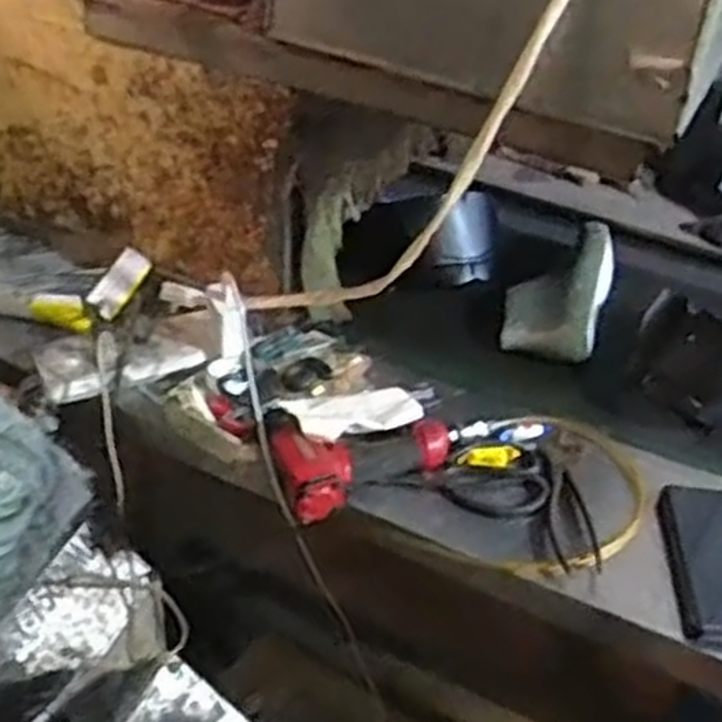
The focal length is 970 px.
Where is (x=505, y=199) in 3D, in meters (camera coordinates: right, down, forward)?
(0.213, -0.238, 1.411)

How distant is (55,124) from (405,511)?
0.633 m

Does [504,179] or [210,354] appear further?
[504,179]

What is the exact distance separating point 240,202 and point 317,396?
0.792 ft

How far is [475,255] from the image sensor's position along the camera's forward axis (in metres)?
1.283

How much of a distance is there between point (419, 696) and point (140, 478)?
0.558m

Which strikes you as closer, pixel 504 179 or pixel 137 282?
pixel 137 282

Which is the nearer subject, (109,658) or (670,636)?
(670,636)

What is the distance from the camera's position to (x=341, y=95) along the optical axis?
1024 millimetres

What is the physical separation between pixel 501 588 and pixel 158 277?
579 millimetres

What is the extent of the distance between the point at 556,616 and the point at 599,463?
6.84 inches

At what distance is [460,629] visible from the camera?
1508 mm

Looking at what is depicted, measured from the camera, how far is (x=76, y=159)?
3.891ft

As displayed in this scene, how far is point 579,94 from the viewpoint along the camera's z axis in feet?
2.770

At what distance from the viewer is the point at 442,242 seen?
4.294 feet

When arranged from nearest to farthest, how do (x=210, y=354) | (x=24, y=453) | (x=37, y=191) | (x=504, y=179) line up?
(x=24, y=453), (x=210, y=354), (x=37, y=191), (x=504, y=179)

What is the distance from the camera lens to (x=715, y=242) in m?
1.355

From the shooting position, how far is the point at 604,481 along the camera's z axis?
100.6cm

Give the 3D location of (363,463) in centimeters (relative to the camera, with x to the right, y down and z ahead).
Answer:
(0.2, 10.3, 98.5)

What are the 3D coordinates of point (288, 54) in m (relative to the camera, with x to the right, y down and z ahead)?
(-0.075, -0.318, 0.988)

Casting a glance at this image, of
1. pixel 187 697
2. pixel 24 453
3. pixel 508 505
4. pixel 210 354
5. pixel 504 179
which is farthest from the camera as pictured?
pixel 504 179

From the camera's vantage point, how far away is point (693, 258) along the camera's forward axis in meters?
1.358

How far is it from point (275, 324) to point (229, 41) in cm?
34.4
